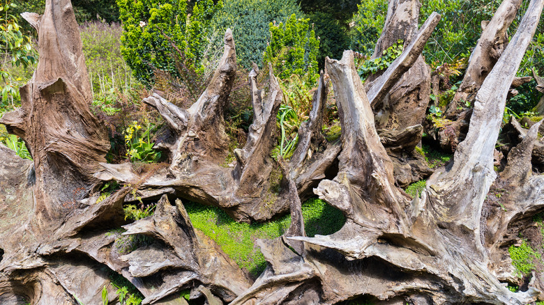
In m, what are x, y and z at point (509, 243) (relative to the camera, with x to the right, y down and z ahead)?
(2.18, 0.83, 3.29)

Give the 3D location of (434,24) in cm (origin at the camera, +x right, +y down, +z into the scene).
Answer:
(178, -141, 394)

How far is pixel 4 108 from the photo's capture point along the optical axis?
7188 mm

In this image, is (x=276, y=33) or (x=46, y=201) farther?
(x=276, y=33)

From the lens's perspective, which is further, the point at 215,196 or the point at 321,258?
the point at 215,196

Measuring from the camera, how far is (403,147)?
4184 mm

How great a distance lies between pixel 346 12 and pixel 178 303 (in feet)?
48.4

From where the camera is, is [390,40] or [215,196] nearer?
[215,196]

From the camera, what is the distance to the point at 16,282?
12.1ft

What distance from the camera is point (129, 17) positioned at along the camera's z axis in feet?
19.9

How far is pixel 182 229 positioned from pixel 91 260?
3.92 ft

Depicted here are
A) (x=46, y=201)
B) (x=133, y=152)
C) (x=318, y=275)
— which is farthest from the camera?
(x=133, y=152)

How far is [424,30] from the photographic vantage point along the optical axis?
12.8 ft

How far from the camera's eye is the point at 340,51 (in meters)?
11.7

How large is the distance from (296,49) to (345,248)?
5168 mm

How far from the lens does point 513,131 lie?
4215 millimetres

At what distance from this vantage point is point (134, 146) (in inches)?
200

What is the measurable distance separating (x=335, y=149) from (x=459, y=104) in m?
2.05

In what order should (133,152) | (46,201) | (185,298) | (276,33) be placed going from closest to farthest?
(185,298) < (46,201) < (133,152) < (276,33)

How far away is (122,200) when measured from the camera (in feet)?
12.6

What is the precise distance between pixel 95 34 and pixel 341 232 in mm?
11522

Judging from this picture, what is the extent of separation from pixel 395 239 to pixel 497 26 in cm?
373

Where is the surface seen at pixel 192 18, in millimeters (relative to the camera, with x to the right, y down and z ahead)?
(-1425, -2417, 6457)
